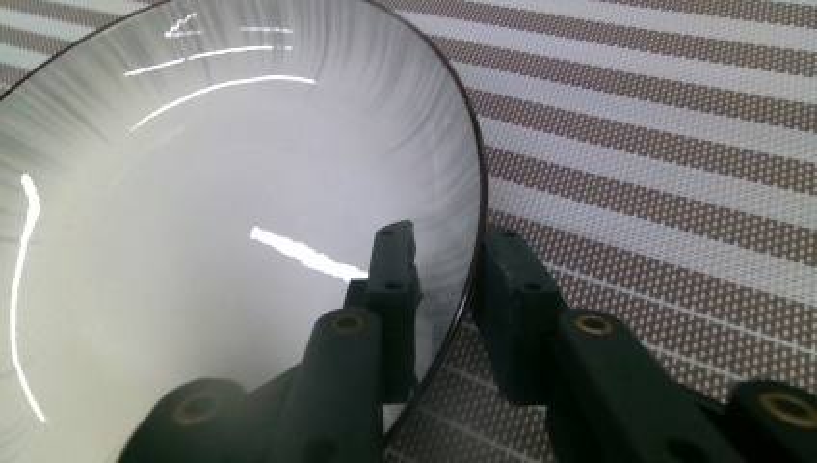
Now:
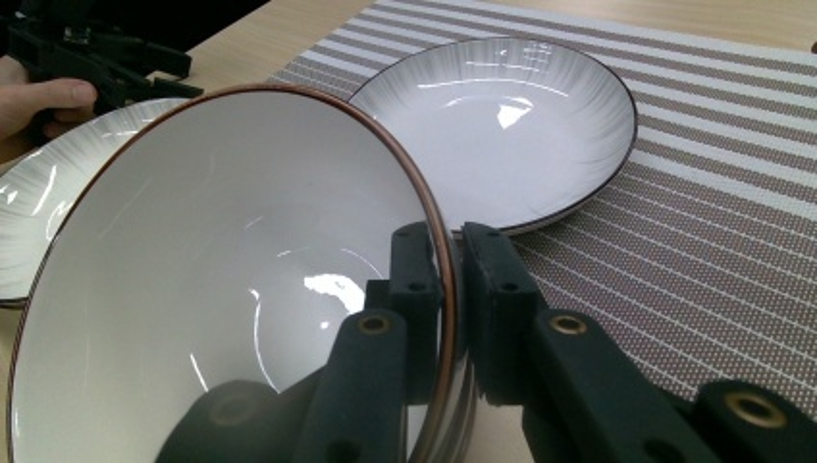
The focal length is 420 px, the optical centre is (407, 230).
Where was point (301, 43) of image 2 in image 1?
out of view
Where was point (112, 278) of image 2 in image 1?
out of view
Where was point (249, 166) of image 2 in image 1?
out of view
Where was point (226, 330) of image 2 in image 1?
out of view
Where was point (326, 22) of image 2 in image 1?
out of view
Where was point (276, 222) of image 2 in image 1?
out of view
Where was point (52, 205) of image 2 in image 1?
out of view
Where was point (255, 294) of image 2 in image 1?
out of view
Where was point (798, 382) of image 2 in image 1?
out of view
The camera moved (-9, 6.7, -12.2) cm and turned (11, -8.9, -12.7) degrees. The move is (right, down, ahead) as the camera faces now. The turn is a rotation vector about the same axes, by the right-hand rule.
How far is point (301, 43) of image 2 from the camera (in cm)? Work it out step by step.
Same point in image 1: out of view, so can't triangulate
Estimated depth ≈ 43.0 cm
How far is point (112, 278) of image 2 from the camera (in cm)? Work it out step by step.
Same point in image 1: out of view, so can't triangulate
Estimated depth ≈ 16.1 cm
